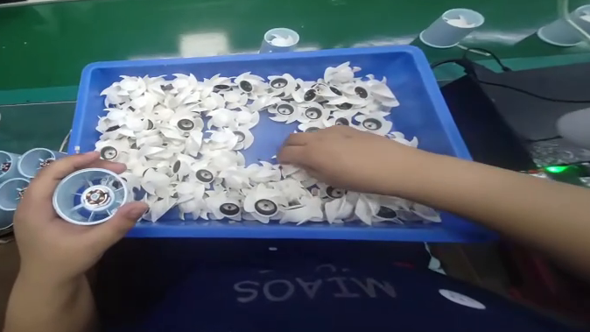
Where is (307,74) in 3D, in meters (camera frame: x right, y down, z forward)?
(0.023, -0.185, 0.435)

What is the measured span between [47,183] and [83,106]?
199mm

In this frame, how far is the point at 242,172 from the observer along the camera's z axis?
0.34 metres

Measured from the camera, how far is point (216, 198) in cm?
34.6

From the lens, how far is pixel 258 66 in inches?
14.93

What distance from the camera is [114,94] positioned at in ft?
1.03

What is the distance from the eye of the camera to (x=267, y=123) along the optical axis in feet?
1.36

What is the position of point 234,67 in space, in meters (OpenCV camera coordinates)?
(-0.077, -0.184, 0.368)

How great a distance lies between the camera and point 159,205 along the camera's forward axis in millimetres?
317

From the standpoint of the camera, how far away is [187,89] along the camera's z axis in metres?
0.34

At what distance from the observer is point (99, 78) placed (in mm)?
308

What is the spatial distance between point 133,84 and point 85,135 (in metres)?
0.11

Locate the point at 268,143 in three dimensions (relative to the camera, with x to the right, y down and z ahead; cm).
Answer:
(-3.6, -4.3, 42.0)

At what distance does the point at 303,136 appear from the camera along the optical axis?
32.9 cm
